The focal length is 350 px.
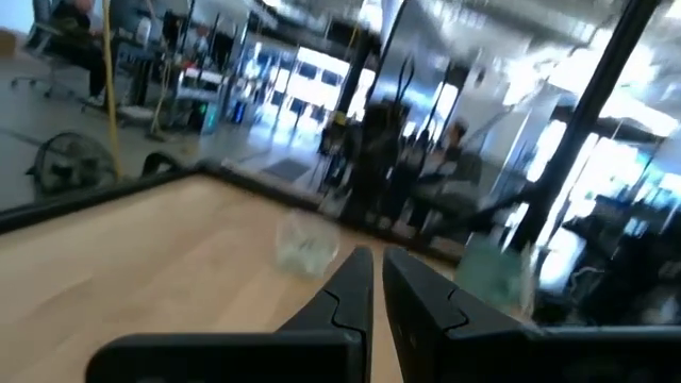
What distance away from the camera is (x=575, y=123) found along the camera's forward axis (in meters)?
0.69

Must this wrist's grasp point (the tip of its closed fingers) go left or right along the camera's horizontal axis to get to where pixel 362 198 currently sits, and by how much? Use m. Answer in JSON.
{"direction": "right", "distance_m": 0.032}

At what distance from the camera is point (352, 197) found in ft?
2.53

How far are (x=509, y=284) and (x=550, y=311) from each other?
26.9 cm

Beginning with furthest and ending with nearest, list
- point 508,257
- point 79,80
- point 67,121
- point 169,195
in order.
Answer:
point 79,80, point 67,121, point 508,257, point 169,195

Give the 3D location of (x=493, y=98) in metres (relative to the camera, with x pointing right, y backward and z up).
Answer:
(1.562, -3.570, 1.007)

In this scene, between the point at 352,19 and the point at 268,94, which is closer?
the point at 352,19

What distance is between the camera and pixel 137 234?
17.69 inches

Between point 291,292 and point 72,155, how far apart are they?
153.2 centimetres

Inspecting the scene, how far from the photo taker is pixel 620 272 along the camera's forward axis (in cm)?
75.6

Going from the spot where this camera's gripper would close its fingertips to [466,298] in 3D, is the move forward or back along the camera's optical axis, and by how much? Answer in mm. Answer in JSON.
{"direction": "back", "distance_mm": 40}

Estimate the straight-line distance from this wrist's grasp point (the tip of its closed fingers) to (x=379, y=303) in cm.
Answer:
41.8

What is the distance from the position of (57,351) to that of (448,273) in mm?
632

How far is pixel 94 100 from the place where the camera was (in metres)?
4.12

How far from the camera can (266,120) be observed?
16.688ft

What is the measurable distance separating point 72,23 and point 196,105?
5.110 ft

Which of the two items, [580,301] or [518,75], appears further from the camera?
[518,75]

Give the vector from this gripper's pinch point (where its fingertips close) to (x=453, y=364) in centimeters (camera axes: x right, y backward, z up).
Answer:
(0.8, 5.5, -0.8)

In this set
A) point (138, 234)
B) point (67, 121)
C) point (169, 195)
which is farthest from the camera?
point (67, 121)

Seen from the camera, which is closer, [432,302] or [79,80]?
[432,302]

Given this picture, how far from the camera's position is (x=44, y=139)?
9.148 ft

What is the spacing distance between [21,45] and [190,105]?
1.97 meters

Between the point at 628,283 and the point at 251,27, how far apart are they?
16.677ft

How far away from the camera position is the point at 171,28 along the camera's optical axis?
4.23 m

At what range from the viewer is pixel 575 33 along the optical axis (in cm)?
336.6

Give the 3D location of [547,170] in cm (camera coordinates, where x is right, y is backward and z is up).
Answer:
(42.2, -70.8, 5.1)

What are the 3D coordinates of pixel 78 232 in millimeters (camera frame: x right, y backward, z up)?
(-318, -409, -45)
